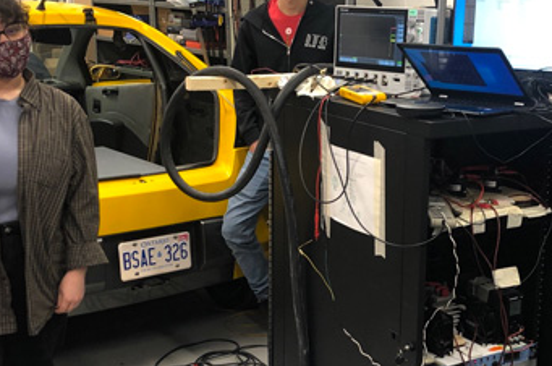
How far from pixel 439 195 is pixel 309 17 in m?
1.57

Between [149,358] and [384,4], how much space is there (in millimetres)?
2777

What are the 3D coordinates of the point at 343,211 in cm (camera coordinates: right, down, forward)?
(20, 8, 253)

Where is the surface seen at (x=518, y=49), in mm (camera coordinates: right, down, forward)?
(989, -543, 3499)

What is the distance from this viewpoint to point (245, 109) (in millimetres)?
3688

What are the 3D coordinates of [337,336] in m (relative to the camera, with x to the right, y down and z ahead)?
(0.19, 0.48, 2.66)

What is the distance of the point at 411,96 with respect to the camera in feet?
8.09

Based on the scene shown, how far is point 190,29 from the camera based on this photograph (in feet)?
21.3

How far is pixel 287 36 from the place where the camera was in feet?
12.5

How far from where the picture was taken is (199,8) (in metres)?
6.30

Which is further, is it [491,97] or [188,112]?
[188,112]

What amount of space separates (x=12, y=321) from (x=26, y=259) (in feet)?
0.60

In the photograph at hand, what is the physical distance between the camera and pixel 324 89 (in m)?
2.60

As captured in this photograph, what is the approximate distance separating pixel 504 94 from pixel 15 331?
151cm

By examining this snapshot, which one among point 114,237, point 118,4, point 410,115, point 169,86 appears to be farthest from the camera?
point 118,4

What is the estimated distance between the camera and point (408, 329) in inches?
91.6

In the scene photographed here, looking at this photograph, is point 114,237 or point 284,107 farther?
point 114,237

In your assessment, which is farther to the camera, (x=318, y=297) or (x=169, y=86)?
(x=169, y=86)

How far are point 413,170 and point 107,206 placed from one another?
1631mm

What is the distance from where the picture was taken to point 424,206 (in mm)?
2236

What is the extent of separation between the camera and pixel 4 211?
2.40 meters

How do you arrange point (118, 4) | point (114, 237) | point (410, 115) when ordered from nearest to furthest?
point (410, 115)
point (114, 237)
point (118, 4)

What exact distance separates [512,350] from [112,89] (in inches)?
107
